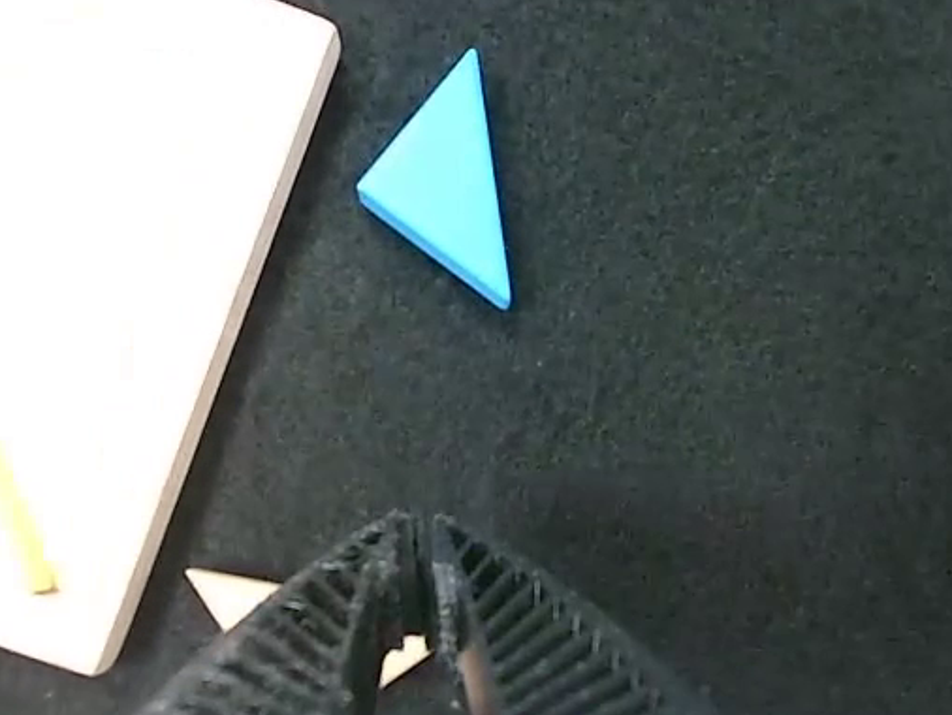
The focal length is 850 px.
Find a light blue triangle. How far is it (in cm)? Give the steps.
Location: (448, 175)
Edges: (359, 197), (495, 178)
Size in the image = √((495 - 359)² + (197 - 178)²) = 137 px
Actual size ≈ 2.4 cm
Distance from the camera = focal length · actual size / size in the image = 850 · 2.4 / 137 = 14.9 cm
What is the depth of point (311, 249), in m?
0.158
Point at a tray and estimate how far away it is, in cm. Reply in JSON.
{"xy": [102, 270], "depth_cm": 14.9}
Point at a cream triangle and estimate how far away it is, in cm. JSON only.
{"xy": [234, 597], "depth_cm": 14.5}
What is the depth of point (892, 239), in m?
0.164
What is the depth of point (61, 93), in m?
0.152
